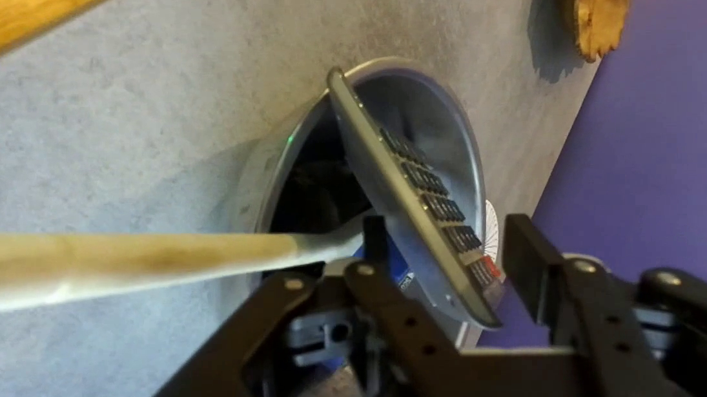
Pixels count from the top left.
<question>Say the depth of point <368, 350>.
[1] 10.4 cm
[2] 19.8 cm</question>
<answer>[1] 10.4 cm</answer>
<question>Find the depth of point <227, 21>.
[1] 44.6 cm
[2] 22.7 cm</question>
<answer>[2] 22.7 cm</answer>
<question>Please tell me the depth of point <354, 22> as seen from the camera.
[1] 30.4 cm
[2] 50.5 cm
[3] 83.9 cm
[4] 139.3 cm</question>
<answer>[1] 30.4 cm</answer>
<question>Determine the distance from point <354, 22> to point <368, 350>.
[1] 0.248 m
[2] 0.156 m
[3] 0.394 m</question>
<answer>[1] 0.248 m</answer>
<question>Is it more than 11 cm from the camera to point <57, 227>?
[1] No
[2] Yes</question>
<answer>[2] Yes</answer>
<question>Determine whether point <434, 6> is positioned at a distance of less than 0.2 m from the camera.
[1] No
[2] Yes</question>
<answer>[1] No</answer>
